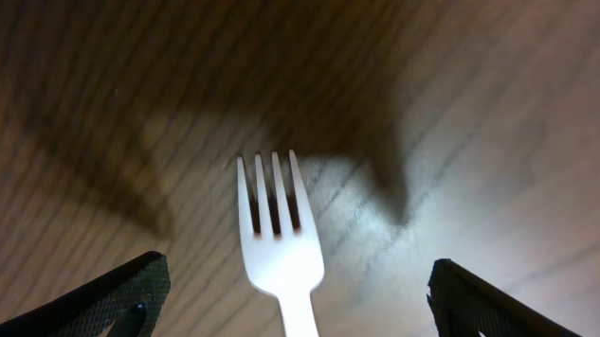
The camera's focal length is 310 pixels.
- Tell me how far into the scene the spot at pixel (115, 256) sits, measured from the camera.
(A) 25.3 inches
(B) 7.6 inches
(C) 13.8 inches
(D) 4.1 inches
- D
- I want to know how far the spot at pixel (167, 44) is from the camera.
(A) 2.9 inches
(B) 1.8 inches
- A
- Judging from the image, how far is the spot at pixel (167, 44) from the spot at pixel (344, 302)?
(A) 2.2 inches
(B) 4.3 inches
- B
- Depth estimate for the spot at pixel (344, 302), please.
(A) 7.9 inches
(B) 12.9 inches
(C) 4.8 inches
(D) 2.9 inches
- C
